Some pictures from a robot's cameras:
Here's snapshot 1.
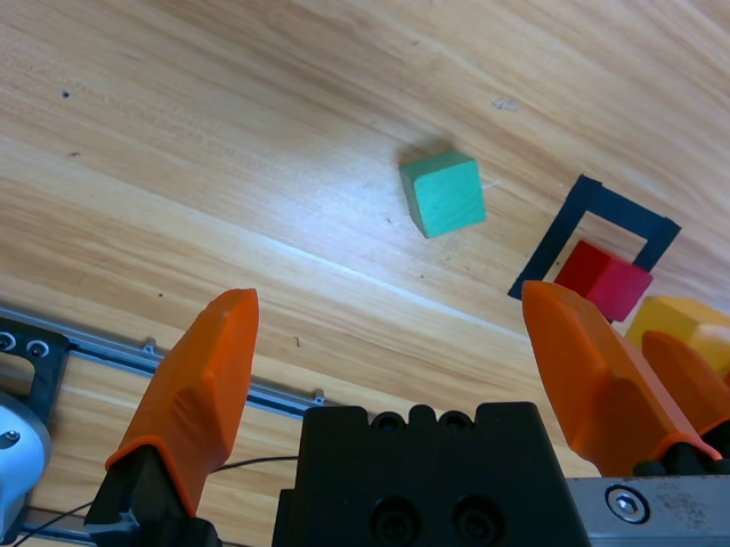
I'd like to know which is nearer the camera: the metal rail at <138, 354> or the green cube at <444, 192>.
green cube
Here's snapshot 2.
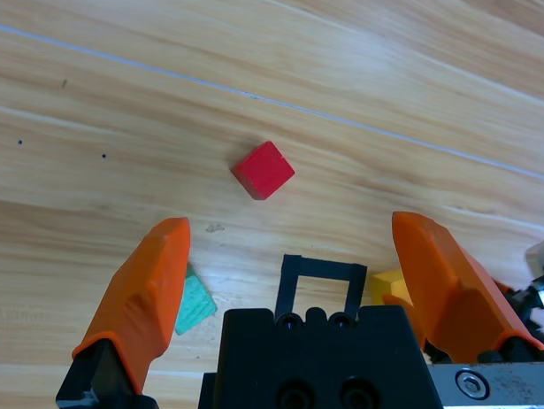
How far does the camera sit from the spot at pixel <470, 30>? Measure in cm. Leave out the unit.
43.2
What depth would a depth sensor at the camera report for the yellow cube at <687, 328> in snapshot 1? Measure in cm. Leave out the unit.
25.0
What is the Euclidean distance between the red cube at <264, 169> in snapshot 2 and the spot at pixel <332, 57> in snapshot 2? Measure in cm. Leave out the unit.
15.9
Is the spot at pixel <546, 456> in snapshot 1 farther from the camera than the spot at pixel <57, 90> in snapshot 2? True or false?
False
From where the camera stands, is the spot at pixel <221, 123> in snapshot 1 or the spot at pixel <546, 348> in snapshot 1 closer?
spot at pixel <546, 348> in snapshot 1
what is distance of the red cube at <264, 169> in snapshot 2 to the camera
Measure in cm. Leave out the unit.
31.8
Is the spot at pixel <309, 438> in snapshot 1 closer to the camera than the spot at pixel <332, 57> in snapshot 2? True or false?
True
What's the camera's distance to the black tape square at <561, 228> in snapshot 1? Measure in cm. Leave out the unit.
33.4
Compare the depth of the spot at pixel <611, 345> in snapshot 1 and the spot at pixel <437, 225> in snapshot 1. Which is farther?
spot at pixel <437, 225> in snapshot 1
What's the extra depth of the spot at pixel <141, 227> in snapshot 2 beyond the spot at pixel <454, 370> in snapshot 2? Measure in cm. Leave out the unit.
25.5
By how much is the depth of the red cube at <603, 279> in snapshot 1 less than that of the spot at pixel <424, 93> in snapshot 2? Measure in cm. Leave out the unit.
10.5
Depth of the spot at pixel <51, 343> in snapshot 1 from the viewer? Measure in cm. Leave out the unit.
29.8
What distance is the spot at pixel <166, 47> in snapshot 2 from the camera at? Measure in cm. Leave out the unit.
32.9
